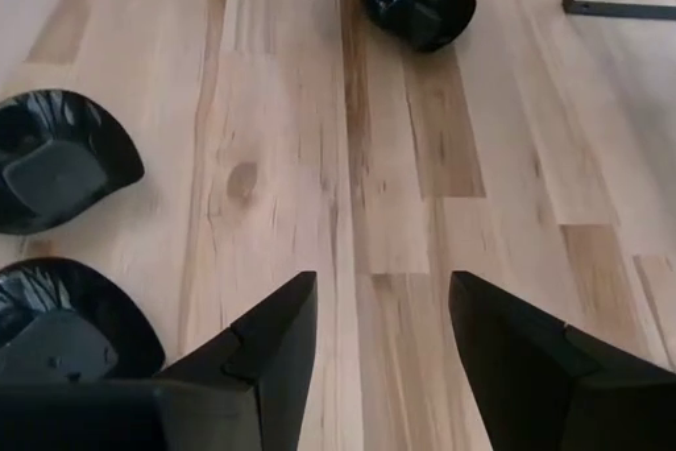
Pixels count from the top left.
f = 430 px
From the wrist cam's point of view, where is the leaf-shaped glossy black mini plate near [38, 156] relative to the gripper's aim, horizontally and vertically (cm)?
Left by 19.2 centimetres, then up by 0.0 centimetres

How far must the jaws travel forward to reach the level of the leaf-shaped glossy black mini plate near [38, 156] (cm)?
14.7 centimetres

